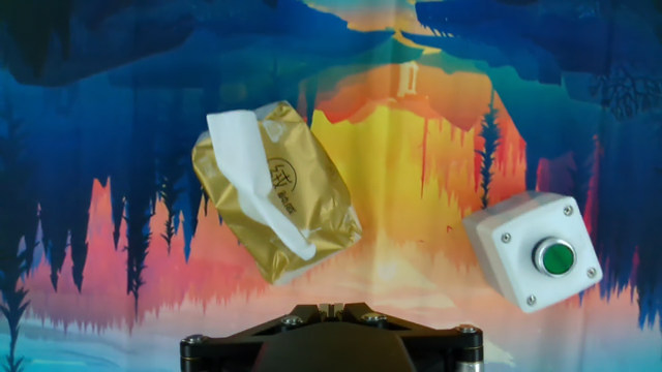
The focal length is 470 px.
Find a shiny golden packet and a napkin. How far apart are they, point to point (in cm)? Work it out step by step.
Shiny golden packet: at (301, 211), depth ≈ 35.6 cm
Napkin: at (246, 163), depth ≈ 32.6 cm
Offset across the image ≈ 5.0 cm
Depth offset = 35.6 − 32.6 = 3.0 cm
Distance = √(offset across the image² + depth offset²) = √(5.0² + 3.0²) = 5.8 cm
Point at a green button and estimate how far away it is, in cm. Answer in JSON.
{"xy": [559, 258], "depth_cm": 34.7}
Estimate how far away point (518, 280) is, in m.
0.358
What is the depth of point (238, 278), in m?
0.419
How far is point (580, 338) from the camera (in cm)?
44.0
